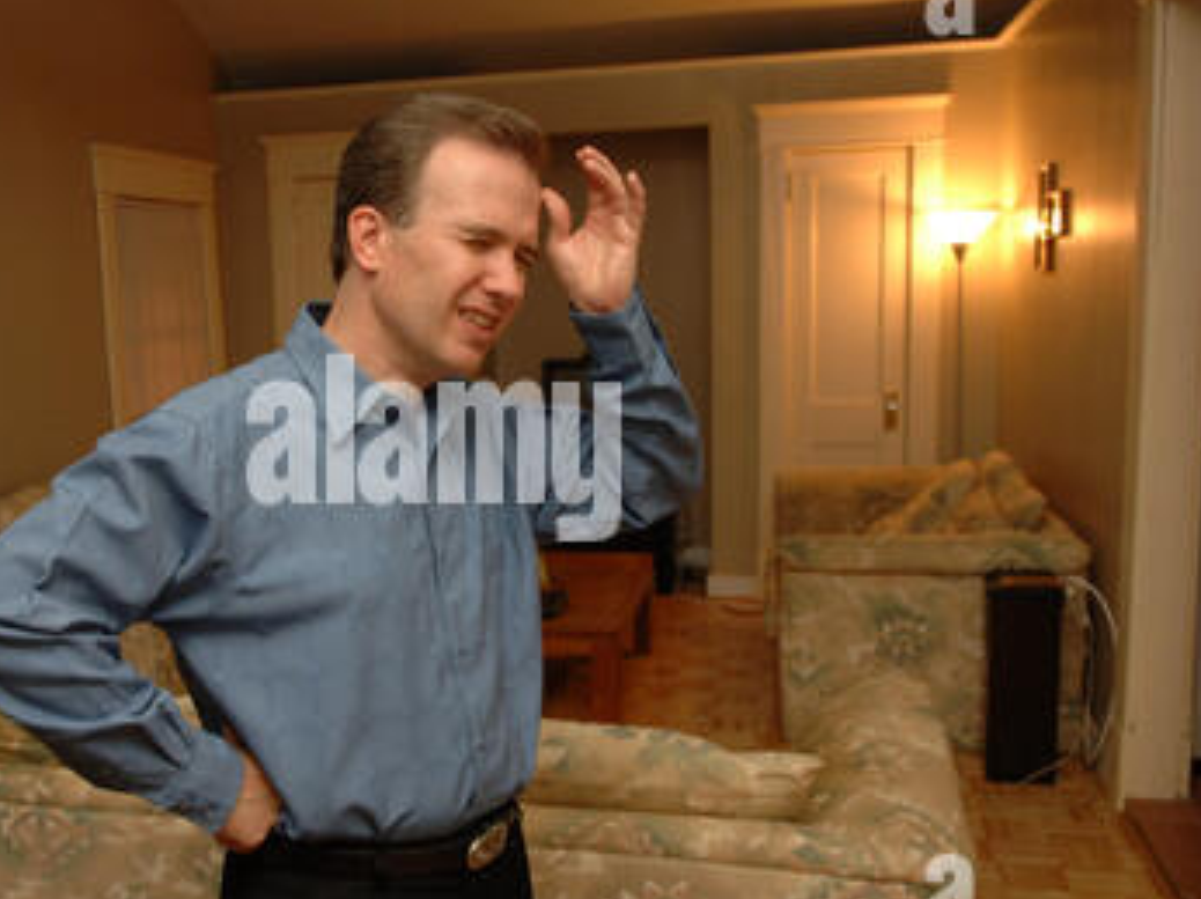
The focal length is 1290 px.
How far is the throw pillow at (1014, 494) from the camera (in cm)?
412.5
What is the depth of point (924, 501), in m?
4.314
